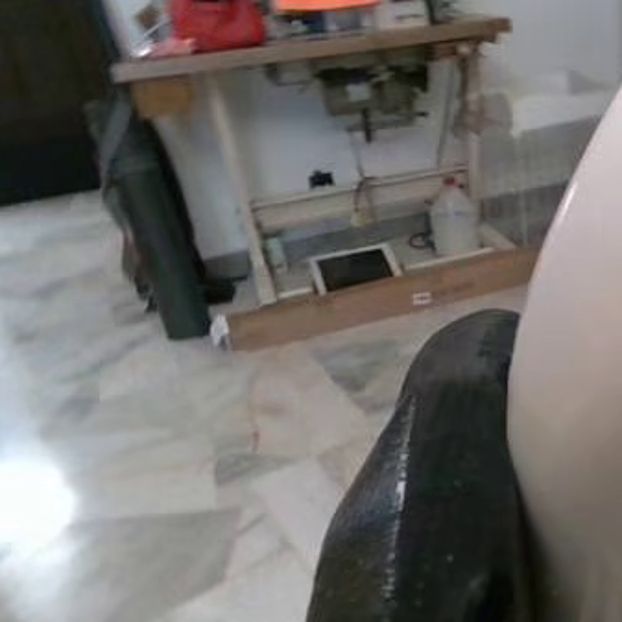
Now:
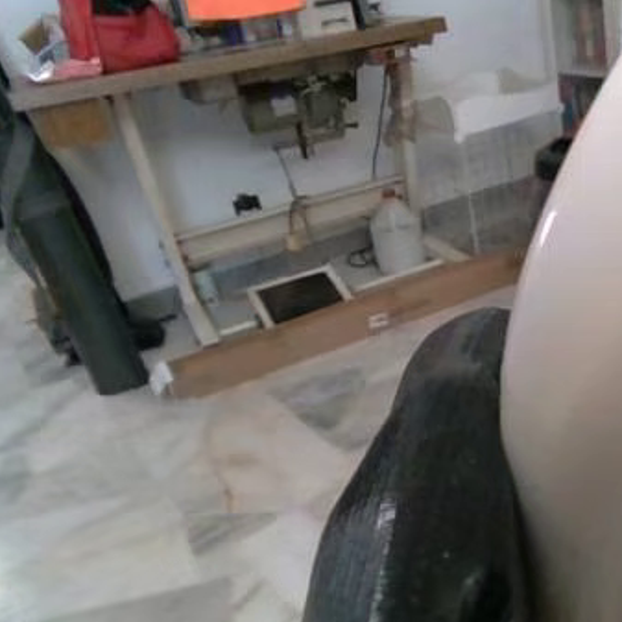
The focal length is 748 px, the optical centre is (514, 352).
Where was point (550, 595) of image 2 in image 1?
on the gripper
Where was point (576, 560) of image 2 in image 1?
on the gripper
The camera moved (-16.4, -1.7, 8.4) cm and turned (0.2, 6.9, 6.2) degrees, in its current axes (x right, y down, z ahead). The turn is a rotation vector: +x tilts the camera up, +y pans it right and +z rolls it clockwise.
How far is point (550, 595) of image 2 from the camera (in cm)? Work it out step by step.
In image 1: it moves with the camera, so can't triangulate
Estimated depth ≈ 6.8 cm
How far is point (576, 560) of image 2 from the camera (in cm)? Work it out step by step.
In image 1: it moves with the camera, so can't triangulate
Estimated depth ≈ 6.5 cm
